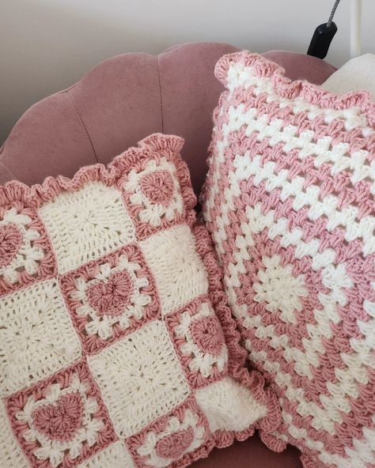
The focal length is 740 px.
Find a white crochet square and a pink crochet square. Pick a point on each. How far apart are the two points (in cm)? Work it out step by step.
White crochet square: pixel (139, 378), depth ≈ 85.5 cm
Pink crochet square: pixel (61, 419), depth ≈ 82.2 cm
Gap in the image plane ≈ 9.3 cm
Depth gap = 85.5 - 82.2 = 3.3 cm
Total distance = sqrt(gap in the image plane^2 + depth gap^2) = sqrt(9.3^2 + 3.3^2) = 9.9 cm
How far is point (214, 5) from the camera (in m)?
1.06
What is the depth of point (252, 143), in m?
0.86
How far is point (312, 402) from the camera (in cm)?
87.8
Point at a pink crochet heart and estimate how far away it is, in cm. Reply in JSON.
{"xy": [60, 417], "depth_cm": 82.2}
